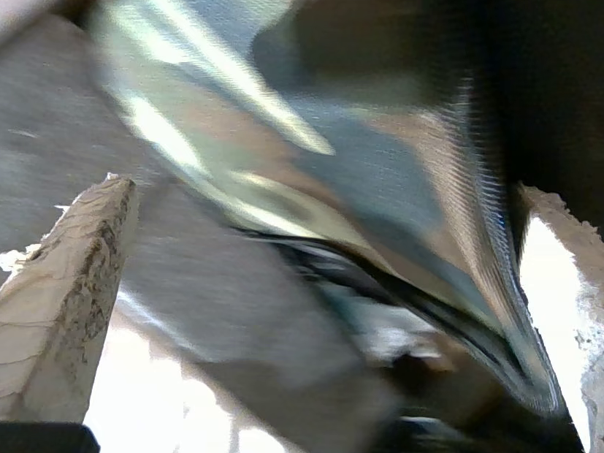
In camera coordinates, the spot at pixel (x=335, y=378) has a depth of 86cm.
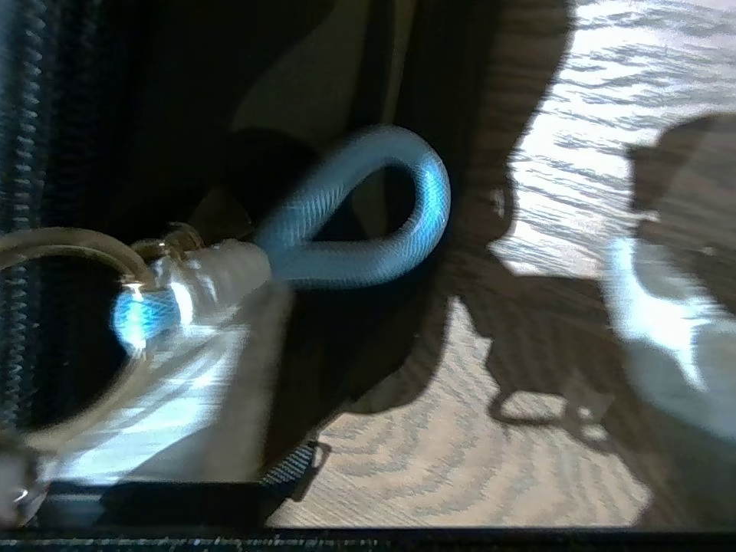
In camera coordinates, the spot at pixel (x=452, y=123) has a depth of 20cm.
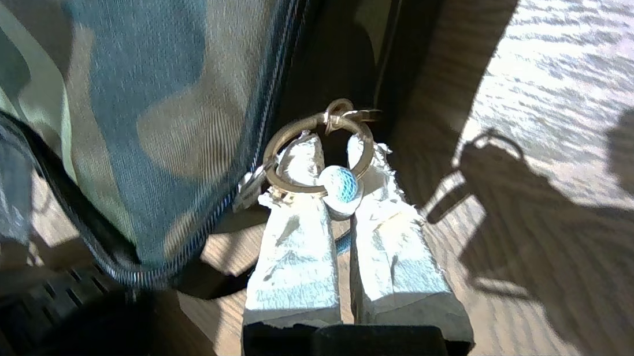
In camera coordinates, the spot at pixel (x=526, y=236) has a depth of 24cm.
